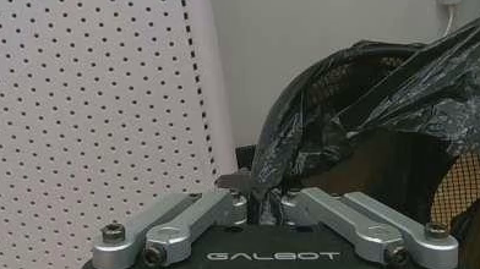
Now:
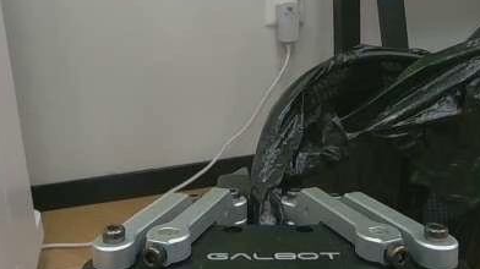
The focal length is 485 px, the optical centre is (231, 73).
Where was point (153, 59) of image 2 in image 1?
[317, 29]
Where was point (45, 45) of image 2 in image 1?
[220, 22]
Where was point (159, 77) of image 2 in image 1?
[323, 46]
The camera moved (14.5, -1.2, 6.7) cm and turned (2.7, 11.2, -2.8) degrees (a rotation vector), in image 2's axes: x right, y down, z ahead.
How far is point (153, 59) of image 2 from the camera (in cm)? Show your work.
Same point in image 1: (317, 29)
Lens distortion: small
Without the rotation = (317, 29) rotated by (-2.7, -11.2, 2.8) degrees = (223, 54)
Parallax in x = 223 - 153 = 70 px
Pixels from centre = 223 - 231 = -8 px
Depth = (focal length * move right - pixels from centre * move ahead) / parallax = (485 * 14.5 - (-8) * 6.7) / 70 = (7032.5 - (-53.6)) / 70 = 7086.1 / 70 = 101.2 cm
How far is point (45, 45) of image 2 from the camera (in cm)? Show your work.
Same point in image 1: (220, 22)
Lens distortion: small
Without the rotation = (220, 22) rotated by (-2.7, -11.2, 2.8) degrees = (126, 41)
Parallax in x = 126 - 45 = 81 px
Pixels from centre = 126 - 231 = -105 px
Depth = (focal length * move right - pixels from centre * move ahead) / parallax = (485 * 14.5 - (-105) * 6.7) / 81 = (7032.5 - (-703.5)) / 81 = 7736 / 81 = 95.5 cm
